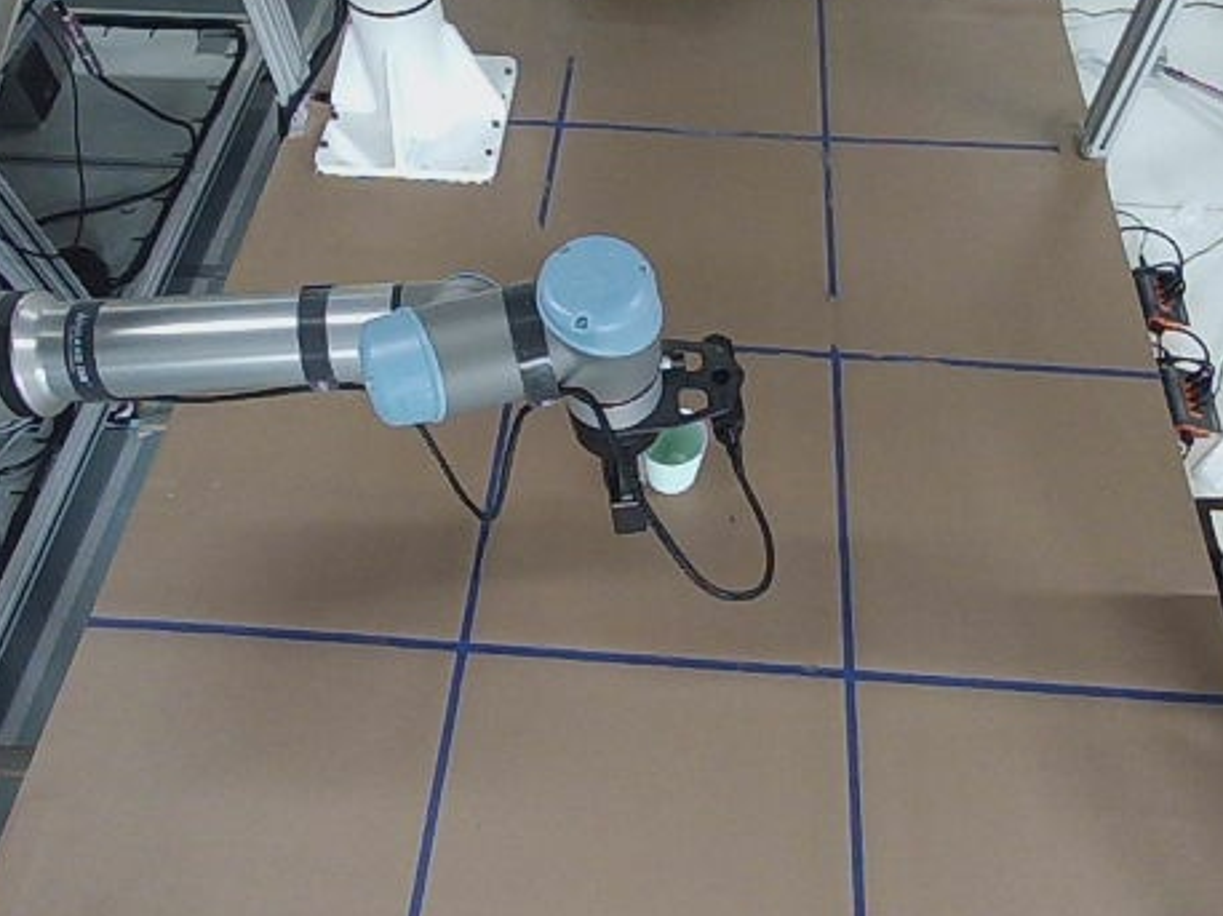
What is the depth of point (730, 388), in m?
0.751
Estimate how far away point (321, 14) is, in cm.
135.6
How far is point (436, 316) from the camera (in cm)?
62.6
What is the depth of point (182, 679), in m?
1.005
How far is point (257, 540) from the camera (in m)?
1.091
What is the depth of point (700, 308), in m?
1.281
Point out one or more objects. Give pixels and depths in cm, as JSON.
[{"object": "white pedestal column with base", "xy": [415, 100], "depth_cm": 138.3}]
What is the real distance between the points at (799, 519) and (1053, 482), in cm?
29.9
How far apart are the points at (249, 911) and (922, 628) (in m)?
0.697
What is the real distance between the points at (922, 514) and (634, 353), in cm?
60.0
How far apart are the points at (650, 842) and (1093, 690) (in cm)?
47.1
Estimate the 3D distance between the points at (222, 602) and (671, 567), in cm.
48.1
